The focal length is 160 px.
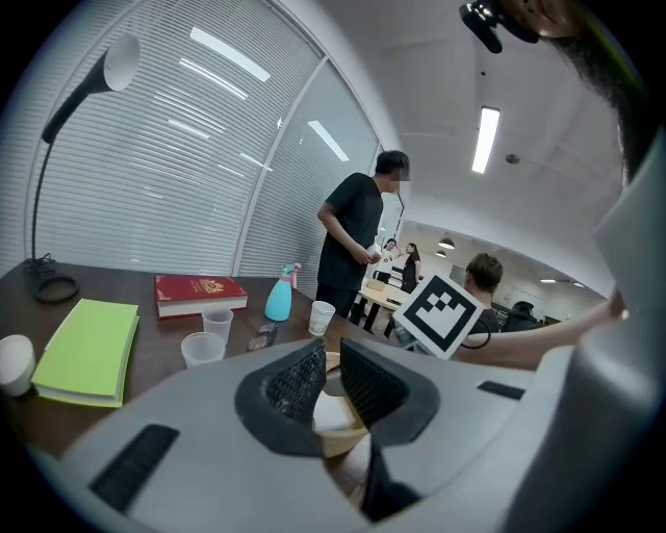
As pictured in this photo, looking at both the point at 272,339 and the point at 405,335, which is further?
the point at 272,339

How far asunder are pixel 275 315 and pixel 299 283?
0.771m

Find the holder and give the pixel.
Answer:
[338, 436]

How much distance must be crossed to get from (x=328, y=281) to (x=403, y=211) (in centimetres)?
306.9

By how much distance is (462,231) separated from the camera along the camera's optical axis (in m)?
2.745

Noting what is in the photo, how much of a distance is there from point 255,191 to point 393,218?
271.9cm

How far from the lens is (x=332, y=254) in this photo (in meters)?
0.896

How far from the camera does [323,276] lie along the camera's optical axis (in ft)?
3.053

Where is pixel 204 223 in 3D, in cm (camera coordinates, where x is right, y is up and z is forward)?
(-58.4, 18.8, 58.8)

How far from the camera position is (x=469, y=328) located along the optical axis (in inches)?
4.10

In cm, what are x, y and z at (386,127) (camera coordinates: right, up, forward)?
(69.8, 177.7, 159.5)

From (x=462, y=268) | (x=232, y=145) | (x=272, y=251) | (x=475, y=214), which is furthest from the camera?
(x=462, y=268)

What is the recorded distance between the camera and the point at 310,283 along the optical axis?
1.353m

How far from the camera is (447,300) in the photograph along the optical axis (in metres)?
0.121

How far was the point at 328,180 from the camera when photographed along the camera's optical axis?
113.2 cm

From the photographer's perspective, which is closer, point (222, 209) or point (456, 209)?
point (222, 209)

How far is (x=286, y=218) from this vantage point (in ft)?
3.131

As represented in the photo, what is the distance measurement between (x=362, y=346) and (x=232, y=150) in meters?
0.896
